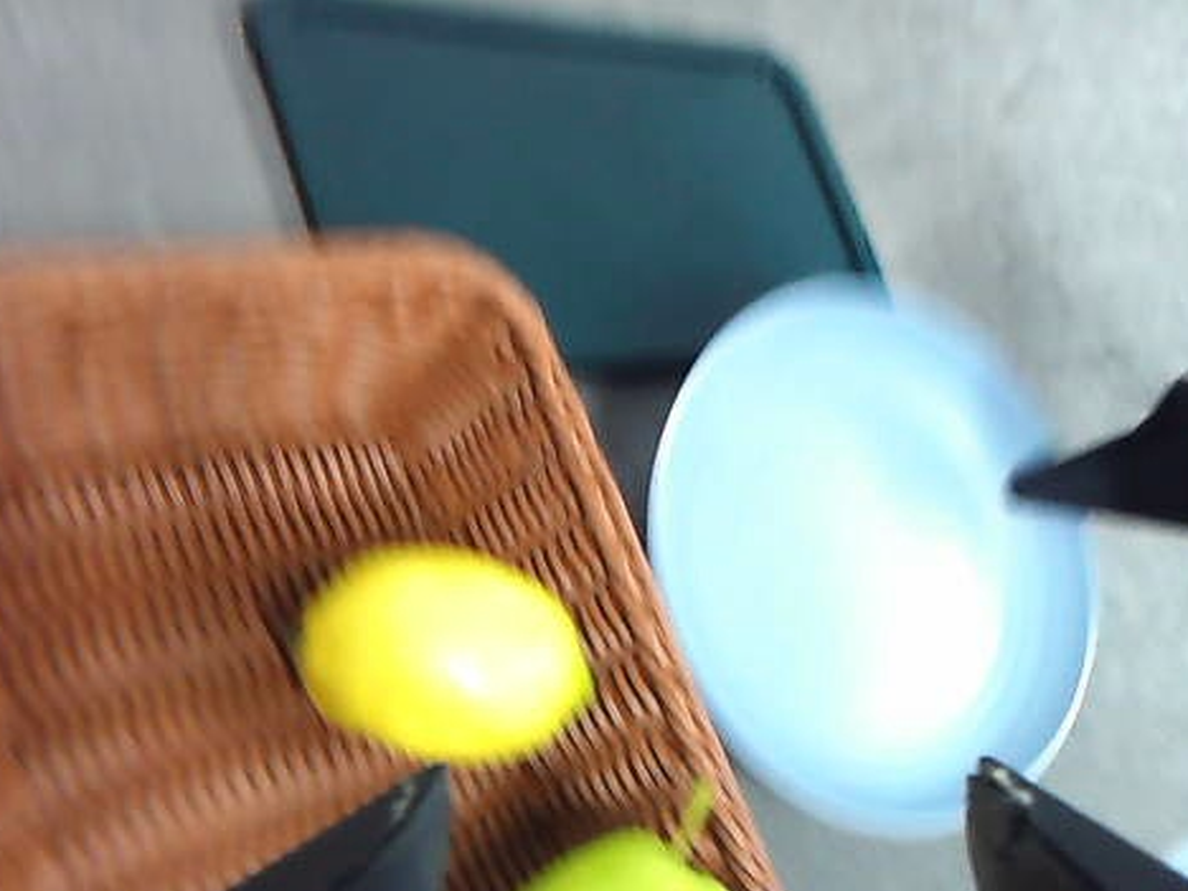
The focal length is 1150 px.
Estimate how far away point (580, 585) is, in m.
0.344
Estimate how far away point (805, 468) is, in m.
0.482
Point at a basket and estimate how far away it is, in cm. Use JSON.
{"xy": [143, 450], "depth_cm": 32.8}
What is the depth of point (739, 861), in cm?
31.9
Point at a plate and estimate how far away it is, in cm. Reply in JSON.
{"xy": [882, 618], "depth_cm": 48.1}
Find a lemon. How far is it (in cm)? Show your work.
Location: (435, 653)
Endpoints: (298, 654), (582, 654)
Size in the image = 582 - 298 = 284 px
Actual size ≈ 7.5 cm
Distance = focal length × actual size / size in the image = 1150 × 7.5 / 284 = 30.4 cm
